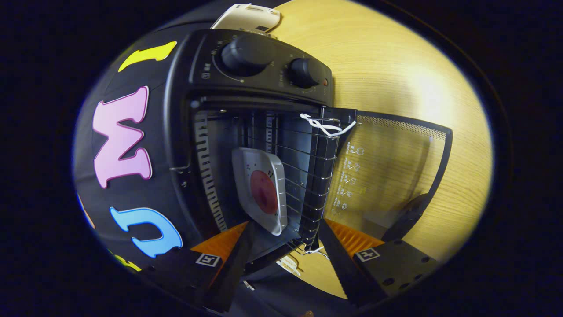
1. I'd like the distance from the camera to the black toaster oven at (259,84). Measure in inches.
About 3.7 inches from the camera.
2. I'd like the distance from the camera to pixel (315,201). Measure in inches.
About 6.1 inches from the camera.
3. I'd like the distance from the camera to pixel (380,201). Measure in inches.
About 5.9 inches from the camera.
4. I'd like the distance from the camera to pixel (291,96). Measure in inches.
About 4.7 inches from the camera.
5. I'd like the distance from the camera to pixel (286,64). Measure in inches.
About 4.0 inches from the camera.
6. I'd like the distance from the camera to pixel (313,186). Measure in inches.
About 6.1 inches from the camera.
